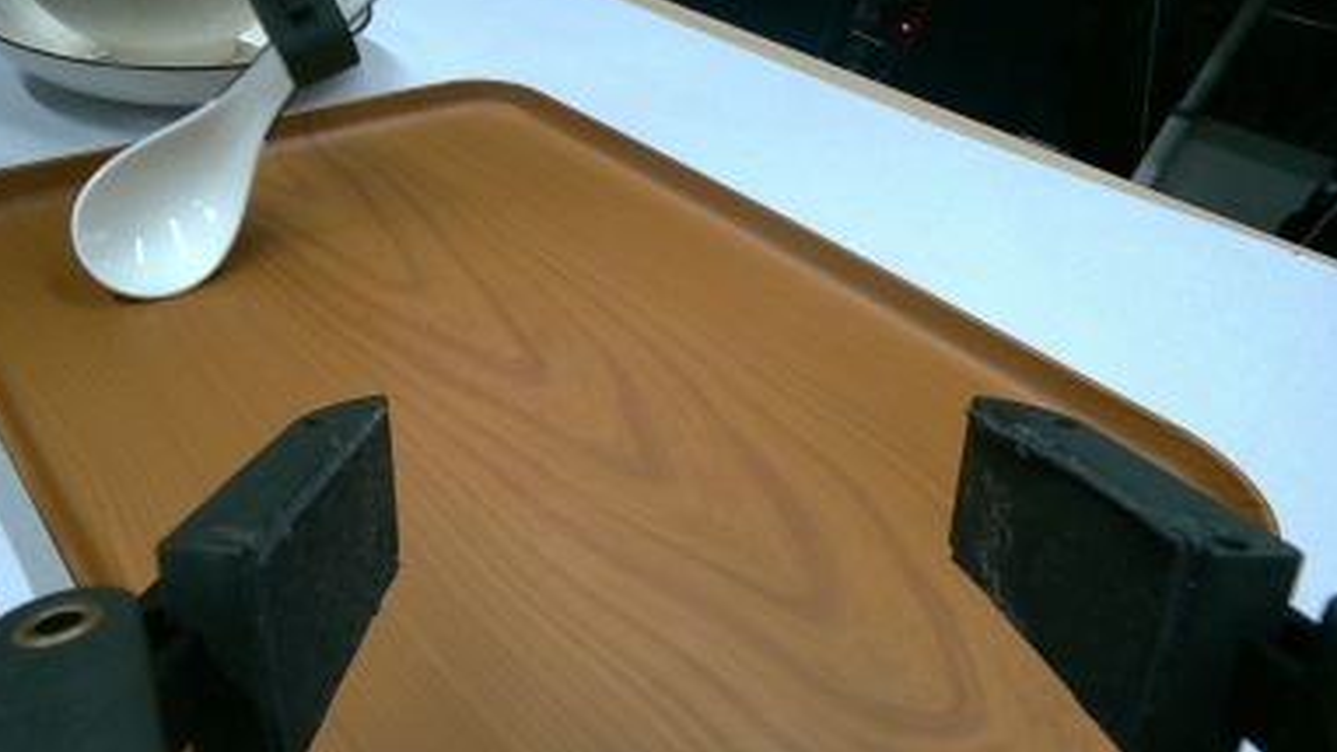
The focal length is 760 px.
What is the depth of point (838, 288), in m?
0.29
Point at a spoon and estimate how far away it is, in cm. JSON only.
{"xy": [162, 201], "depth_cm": 25.8}
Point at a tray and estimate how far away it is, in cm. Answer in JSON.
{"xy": [684, 627], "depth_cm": 17.4}
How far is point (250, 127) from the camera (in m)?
0.27
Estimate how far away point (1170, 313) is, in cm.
31.2
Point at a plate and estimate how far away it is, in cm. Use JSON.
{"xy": [162, 85], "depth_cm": 33.0}
